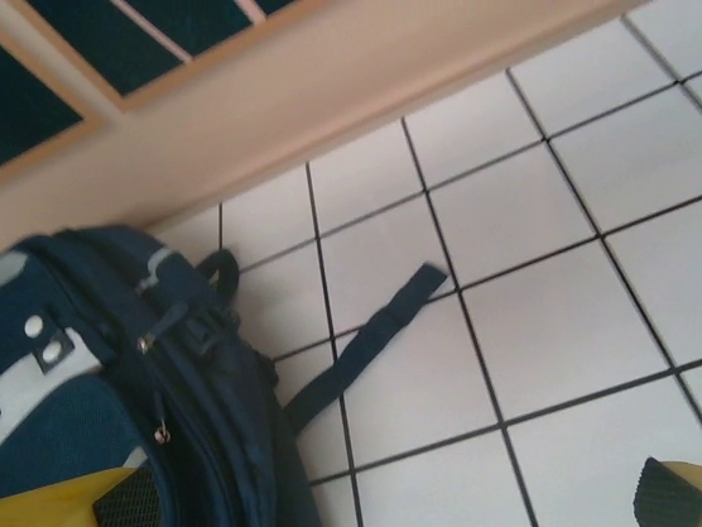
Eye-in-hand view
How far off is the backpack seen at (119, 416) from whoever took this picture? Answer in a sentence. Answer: I'd say 10.9 in.
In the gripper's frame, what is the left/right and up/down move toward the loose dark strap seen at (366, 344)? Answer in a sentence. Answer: To line the gripper up with the loose dark strap seen at (366, 344) in its own frame, it should move 0.6 in left and 4.3 in down.
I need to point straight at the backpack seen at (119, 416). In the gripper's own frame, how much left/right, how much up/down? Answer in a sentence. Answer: In the tool frame, pointing the fingers straight at the backpack seen at (119, 416) calls for a shift of 6.0 in left and 4.2 in down.
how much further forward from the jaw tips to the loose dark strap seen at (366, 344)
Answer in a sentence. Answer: The loose dark strap seen at (366, 344) is 9.4 in ahead.
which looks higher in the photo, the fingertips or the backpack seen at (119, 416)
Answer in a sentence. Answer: The backpack seen at (119, 416) is higher in the photo.
